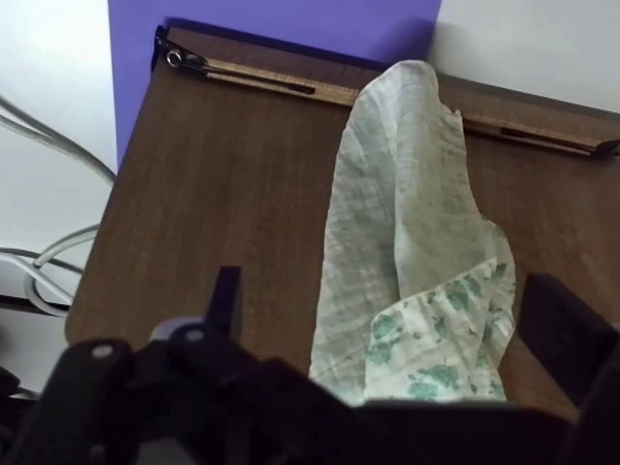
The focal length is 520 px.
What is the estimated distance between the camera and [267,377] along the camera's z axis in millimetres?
93

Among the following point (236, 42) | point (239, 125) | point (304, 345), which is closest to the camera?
point (304, 345)

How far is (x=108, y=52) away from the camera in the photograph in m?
0.418

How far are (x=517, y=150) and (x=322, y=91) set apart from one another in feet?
0.549

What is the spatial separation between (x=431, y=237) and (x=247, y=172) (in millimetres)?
129

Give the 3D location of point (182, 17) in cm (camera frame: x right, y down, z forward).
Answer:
(-10.2, -17.1, 40.6)

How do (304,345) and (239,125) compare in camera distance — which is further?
(239,125)

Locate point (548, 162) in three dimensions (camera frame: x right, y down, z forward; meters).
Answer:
(0.193, -0.057, 0.430)

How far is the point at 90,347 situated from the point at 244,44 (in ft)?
1.137

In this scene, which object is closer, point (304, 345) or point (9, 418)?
point (304, 345)

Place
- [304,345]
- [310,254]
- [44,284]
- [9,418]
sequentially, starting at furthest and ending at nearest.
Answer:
1. [9,418]
2. [44,284]
3. [310,254]
4. [304,345]

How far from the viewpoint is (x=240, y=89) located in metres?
0.396

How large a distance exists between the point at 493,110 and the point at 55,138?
37.8 centimetres

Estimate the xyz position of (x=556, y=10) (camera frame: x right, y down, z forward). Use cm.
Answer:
(19.5, -17.6, 42.0)

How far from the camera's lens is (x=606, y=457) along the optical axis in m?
0.075

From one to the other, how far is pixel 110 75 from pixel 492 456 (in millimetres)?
430

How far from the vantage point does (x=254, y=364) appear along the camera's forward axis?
99 mm

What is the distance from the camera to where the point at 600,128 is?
0.446 metres

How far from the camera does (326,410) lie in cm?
8.5

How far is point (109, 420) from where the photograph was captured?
0.091 metres

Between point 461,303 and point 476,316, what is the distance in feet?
0.036

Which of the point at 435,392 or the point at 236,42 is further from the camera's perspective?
the point at 236,42

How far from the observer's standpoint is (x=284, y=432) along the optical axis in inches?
3.23
